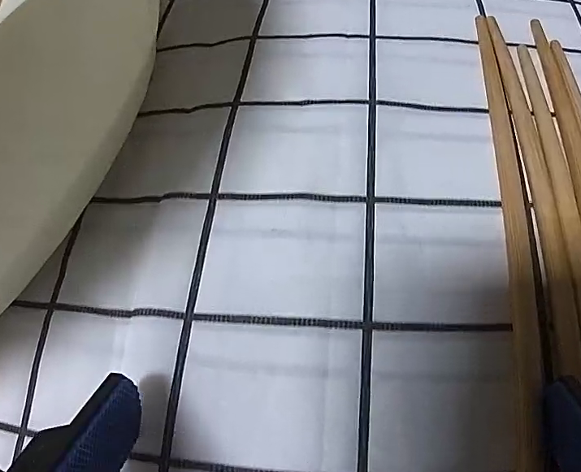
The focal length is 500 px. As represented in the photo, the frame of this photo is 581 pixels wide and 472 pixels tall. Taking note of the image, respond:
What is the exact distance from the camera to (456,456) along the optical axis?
0.104 meters

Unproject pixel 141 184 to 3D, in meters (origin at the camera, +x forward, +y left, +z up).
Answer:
(0.157, 0.049, 0.017)

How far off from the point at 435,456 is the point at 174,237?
3.69 inches

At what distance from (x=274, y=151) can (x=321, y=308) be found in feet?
0.182

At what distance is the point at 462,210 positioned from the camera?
0.452ft

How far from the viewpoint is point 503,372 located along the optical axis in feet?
0.369

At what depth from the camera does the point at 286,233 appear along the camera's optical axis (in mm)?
141

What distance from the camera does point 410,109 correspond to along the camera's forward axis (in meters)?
0.160

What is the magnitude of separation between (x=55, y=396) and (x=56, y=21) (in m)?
0.097

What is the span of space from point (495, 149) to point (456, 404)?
81 millimetres

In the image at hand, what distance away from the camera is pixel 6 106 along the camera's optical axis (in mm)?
93

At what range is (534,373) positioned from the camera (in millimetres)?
109

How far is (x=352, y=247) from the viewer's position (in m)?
0.136

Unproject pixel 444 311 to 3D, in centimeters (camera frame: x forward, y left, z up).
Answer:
(12.3, -3.9, -2.0)

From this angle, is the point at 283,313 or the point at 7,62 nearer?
the point at 7,62

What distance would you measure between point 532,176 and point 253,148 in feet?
0.289

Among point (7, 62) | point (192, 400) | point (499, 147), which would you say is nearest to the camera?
point (7, 62)

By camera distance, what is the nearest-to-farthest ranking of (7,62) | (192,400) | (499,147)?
(7,62), (192,400), (499,147)

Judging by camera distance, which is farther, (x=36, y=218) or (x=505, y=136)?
(x=505, y=136)

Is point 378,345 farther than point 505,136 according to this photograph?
No

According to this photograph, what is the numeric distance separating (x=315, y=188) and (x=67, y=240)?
0.081 metres

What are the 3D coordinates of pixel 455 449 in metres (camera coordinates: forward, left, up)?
(0.105, -0.038, -0.050)

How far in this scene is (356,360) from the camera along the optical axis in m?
0.120
